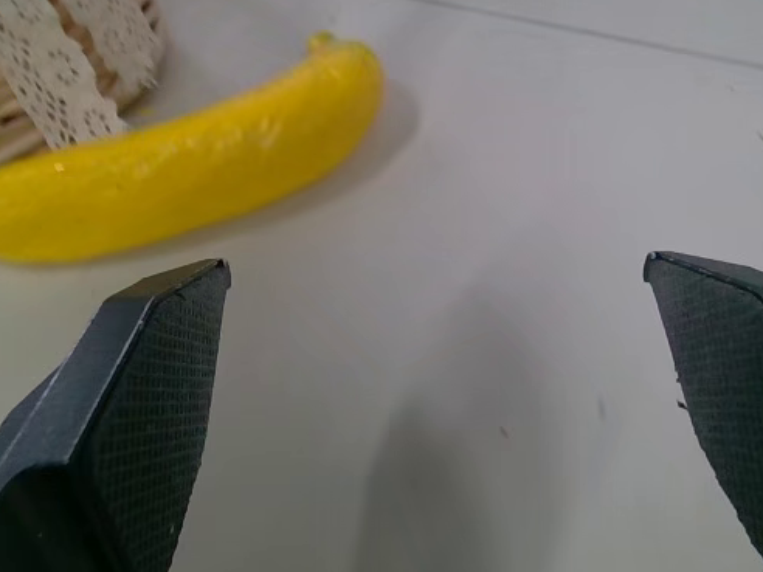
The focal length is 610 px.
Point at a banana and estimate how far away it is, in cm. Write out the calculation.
Location: (84, 202)
Opposite edges: (145, 130), (187, 230)
Size in the image = √((187 - 145)² + (230 - 130)²) = 108 px
Real size ≈ 3.2 cm
Distance from the camera = focal length · real size / size in the image = 610 · 3.2 / 108 = 18.1 cm
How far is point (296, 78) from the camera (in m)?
0.195
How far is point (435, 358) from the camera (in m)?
0.149
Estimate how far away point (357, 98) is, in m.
0.200
